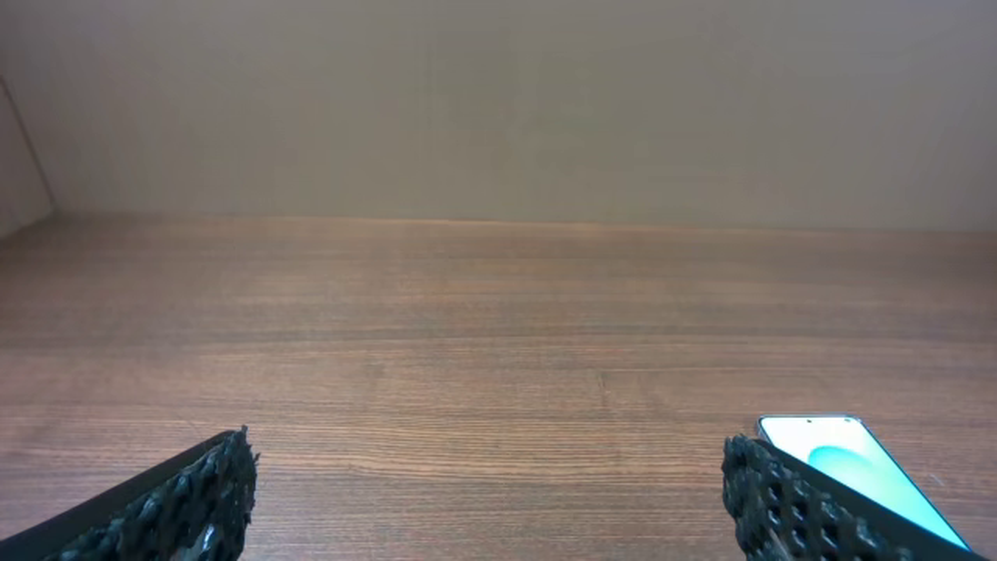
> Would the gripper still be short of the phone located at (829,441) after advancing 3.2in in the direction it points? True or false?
true
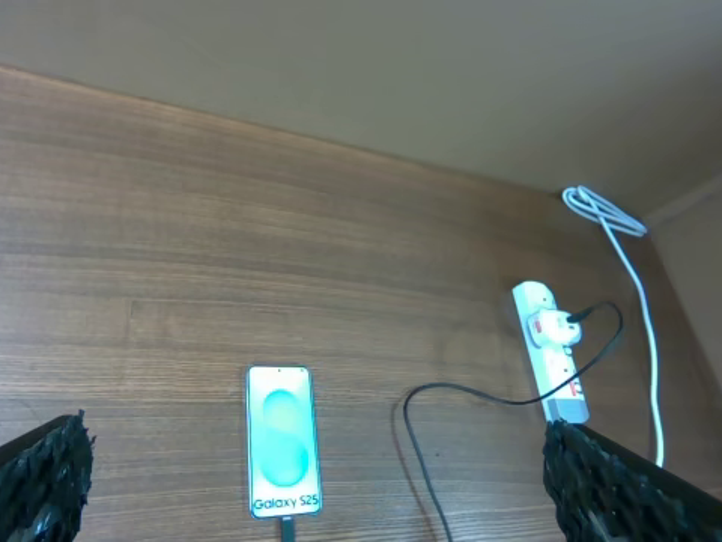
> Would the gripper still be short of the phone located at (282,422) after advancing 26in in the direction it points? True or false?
false
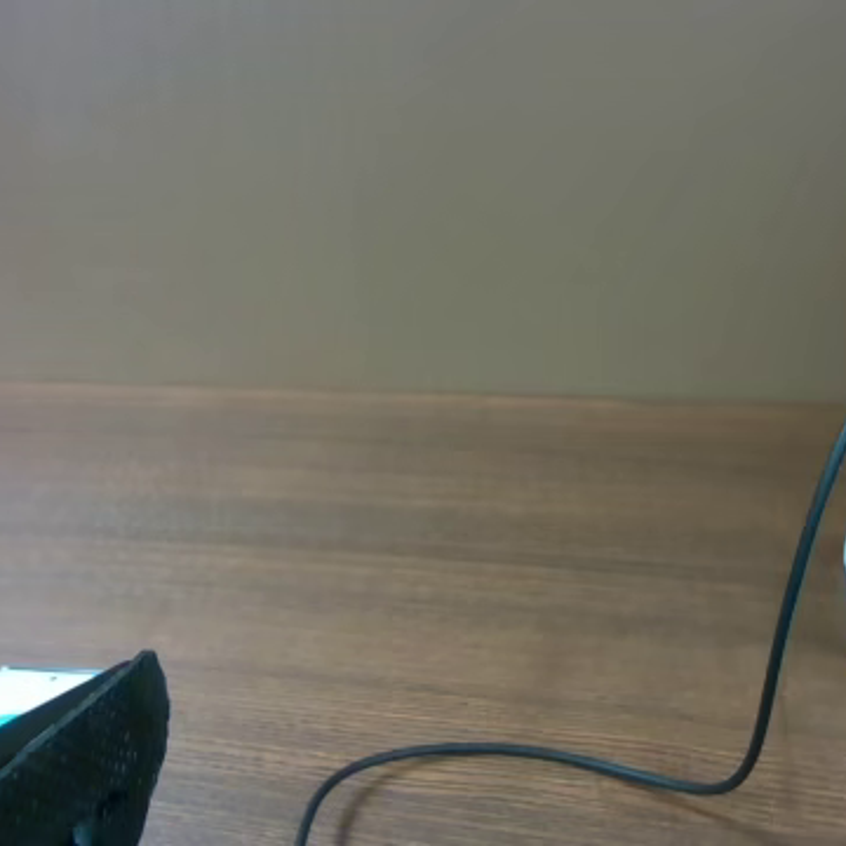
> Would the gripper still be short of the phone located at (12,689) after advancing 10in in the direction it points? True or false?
false
